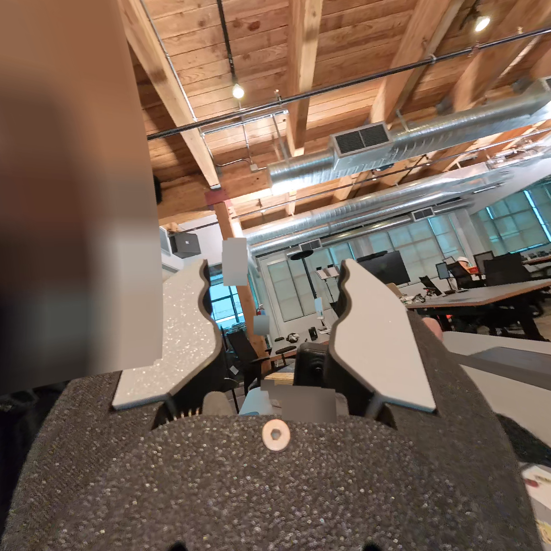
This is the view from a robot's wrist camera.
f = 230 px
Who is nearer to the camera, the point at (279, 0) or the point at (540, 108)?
the point at (279, 0)
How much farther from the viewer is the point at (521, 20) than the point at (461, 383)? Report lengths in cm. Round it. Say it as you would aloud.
two hundred thirty-four centimetres
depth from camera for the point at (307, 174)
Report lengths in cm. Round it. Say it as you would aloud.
two hundred eighty-eight centimetres
